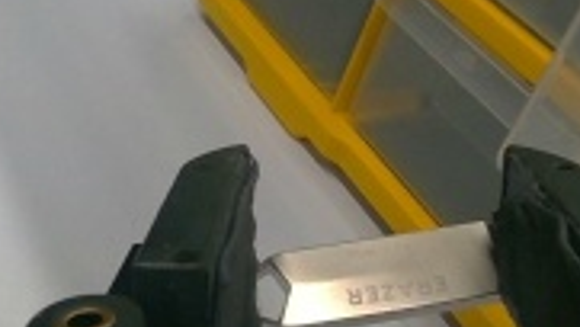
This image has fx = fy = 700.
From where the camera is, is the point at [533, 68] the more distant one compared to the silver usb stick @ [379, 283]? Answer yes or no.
Yes
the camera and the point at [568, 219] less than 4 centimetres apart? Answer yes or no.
No
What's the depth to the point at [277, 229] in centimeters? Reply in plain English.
The distance between the lens and the point at [277, 229] is 31.3 centimetres.
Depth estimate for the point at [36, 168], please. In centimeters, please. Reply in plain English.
From where the picture was taken, the point at [36, 168] is about 29.9 centimetres away.
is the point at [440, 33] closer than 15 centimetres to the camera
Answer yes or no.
No
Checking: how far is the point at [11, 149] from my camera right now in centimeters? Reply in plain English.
The point at [11, 149] has a depth from the camera of 30.3 centimetres.
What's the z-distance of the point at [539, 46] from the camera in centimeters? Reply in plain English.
The point at [539, 46] appears at a camera distance of 25.0 centimetres.
